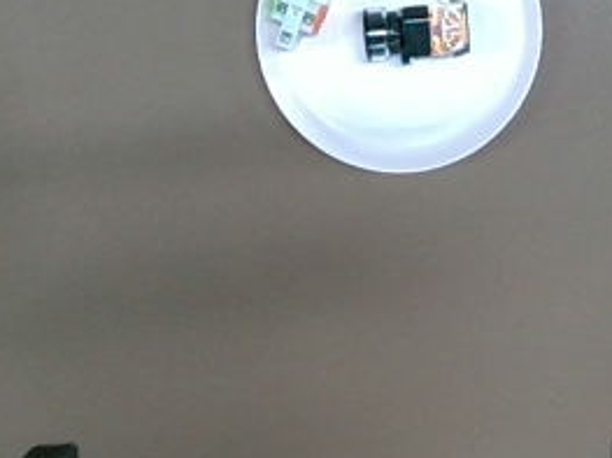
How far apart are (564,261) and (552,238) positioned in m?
0.018

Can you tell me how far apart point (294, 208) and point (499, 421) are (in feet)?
0.689

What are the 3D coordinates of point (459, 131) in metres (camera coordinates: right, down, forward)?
(0.103, -0.065, 0.591)

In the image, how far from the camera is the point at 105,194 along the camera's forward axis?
640 mm

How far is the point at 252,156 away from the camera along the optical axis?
2.036 ft

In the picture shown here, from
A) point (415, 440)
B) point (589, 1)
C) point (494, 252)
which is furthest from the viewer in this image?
point (415, 440)

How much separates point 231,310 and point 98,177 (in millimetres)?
129

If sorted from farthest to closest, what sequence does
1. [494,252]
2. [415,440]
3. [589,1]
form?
[415,440] > [494,252] > [589,1]

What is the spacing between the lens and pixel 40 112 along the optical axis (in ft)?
2.073

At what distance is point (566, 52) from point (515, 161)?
81 mm

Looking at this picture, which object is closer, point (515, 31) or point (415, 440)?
point (515, 31)

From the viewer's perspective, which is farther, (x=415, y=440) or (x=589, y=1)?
(x=415, y=440)

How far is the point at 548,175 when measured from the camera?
59.8cm

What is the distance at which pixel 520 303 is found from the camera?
0.621 metres

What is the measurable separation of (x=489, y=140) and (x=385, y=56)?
91 millimetres

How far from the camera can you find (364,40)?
1.930ft

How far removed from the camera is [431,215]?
61.4cm

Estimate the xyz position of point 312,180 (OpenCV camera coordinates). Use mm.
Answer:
(6, -34, 619)

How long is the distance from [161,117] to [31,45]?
3.94 inches

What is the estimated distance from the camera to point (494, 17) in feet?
1.880

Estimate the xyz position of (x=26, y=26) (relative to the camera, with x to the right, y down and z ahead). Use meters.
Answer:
(-0.187, -0.138, 0.618)

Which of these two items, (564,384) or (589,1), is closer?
(589,1)

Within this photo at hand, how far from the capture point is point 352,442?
0.662 meters
